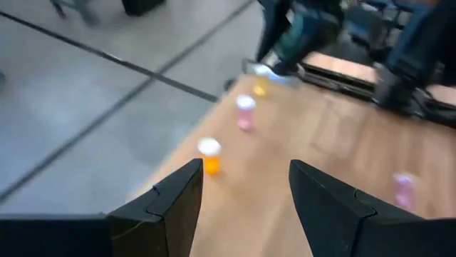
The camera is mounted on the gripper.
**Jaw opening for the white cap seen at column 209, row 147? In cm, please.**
3.2

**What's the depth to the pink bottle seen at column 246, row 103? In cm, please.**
37.8

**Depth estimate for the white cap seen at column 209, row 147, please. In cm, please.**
31.9

